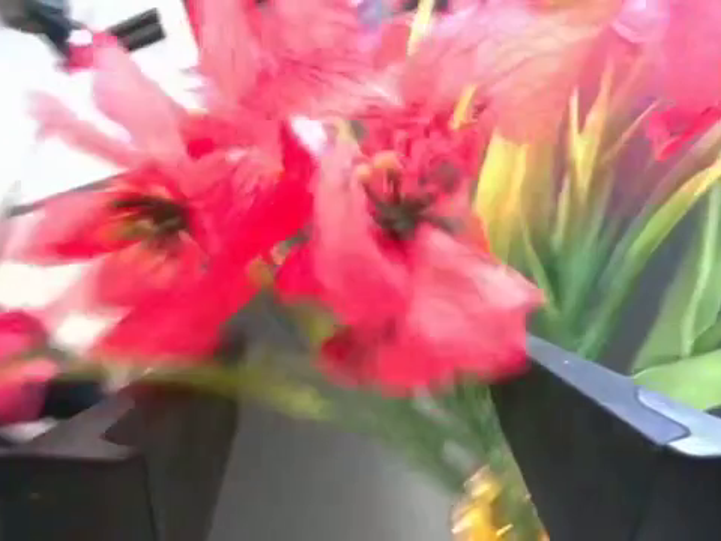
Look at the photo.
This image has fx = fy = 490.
Input: Taking 5.1cm as the threshold, is the point at <473, 359> beyond it from the camera? Reply YES or NO.
Output: YES
Input: How far from the camera would you say the point at <397, 269> is in centimeters? Number only.
Output: 8.3
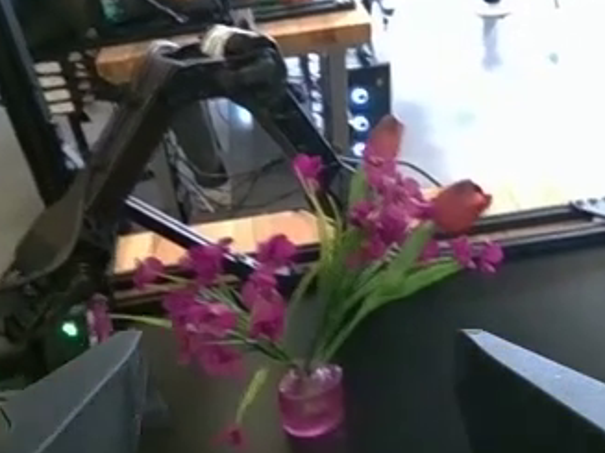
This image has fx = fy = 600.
Input: Taking 560cm as the threshold, is the point at <396, 56> beyond it from the camera? Reply YES or NO.
Output: NO
Input: How far from the camera would you say the point at <341, 439> is in centimeters? Number only.
Output: 63.4
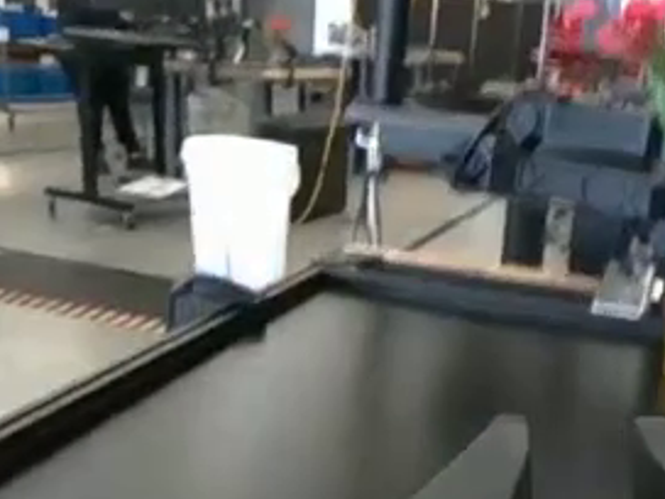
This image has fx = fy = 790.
Input: Taking 60cm as the threshold, is the point at <634, 177> beyond it from the camera? Reply YES or NO.
Output: YES
Input: How far from the camera would you say the point at <321, 72> is in centimeters? Number only.
Output: 550.7
